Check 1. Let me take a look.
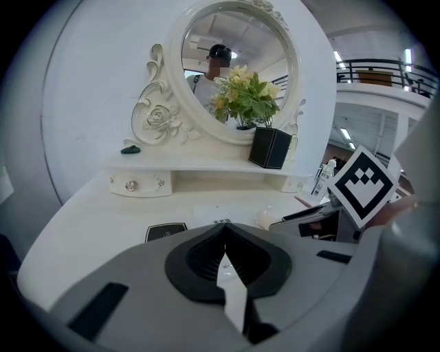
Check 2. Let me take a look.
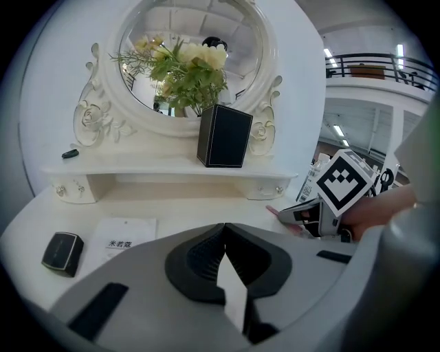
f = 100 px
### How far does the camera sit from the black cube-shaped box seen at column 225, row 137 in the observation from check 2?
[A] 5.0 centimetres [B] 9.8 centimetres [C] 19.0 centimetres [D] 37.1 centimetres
[C] 19.0 centimetres

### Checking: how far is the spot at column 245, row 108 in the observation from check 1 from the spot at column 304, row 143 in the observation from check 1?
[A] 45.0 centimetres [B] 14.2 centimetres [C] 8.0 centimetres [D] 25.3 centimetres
[A] 45.0 centimetres

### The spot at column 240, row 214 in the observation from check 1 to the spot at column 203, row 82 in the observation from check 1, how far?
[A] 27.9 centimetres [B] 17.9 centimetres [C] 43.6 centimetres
[C] 43.6 centimetres

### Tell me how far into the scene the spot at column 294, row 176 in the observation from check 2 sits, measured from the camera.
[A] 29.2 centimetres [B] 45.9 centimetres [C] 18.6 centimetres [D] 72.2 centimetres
[A] 29.2 centimetres

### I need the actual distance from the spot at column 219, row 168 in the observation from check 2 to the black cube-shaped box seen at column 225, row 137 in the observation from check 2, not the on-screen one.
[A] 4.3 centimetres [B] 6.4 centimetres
[B] 6.4 centimetres

